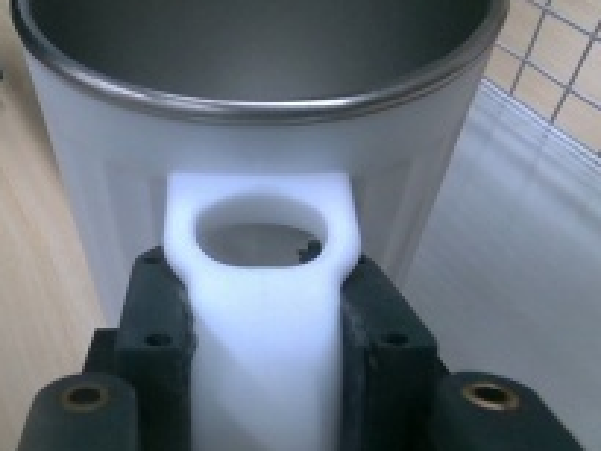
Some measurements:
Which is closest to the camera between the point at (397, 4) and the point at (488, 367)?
point at (397, 4)
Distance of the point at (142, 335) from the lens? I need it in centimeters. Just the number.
6.9
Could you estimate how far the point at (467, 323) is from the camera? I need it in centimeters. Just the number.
24.0
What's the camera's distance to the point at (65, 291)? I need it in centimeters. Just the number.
25.2
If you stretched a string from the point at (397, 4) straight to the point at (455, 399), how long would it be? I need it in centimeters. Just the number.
9.5
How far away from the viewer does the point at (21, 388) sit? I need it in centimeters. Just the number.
22.1
